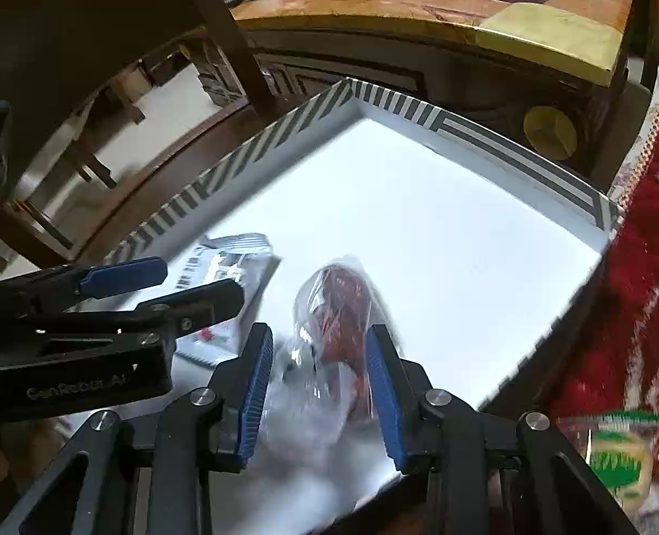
quick q: the surface at (359, 208) under 28 cm from the cam?
Answer:
yep
Is the surface at (521, 296) less than 19 cm away from where the picture was taken?
Answer:
yep
Depth-wise, which is further back, the surface at (191, 323) or the surface at (249, 38)?
Answer:
the surface at (249, 38)
Say how much deeper the surface at (542, 331) sits than the surface at (169, 524).
Answer:
9.6 cm
Depth estimate for the surface at (507, 42), please.
Answer:
27.6 cm
Calculate the distance from the surface at (359, 208) to the surface at (507, 42).
Answer:
28.2 cm
